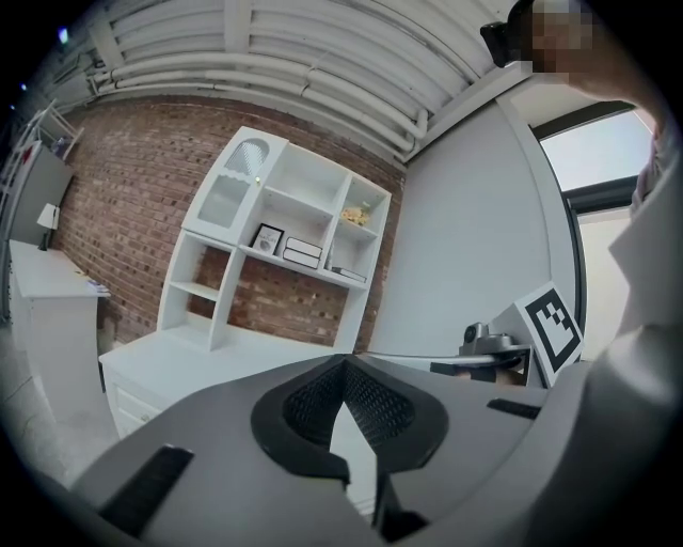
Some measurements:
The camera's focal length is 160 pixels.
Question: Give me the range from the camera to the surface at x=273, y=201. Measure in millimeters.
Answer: 849 millimeters

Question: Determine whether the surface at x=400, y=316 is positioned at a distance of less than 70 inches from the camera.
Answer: yes

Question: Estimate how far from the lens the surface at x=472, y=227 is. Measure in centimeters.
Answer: 76.3 centimeters

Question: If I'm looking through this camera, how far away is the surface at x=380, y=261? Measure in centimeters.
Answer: 133.6 centimeters

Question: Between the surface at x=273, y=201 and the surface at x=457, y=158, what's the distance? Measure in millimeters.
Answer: 1375 millimeters

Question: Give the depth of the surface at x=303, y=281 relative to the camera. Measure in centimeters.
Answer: 109.3 centimeters

